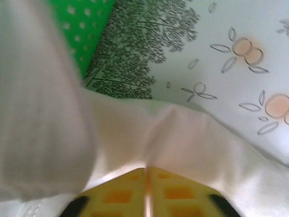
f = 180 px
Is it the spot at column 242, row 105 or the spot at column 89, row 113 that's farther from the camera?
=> spot at column 89, row 113
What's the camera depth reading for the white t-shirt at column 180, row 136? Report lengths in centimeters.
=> 10.7
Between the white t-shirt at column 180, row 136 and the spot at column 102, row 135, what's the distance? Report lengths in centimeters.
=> 5.4
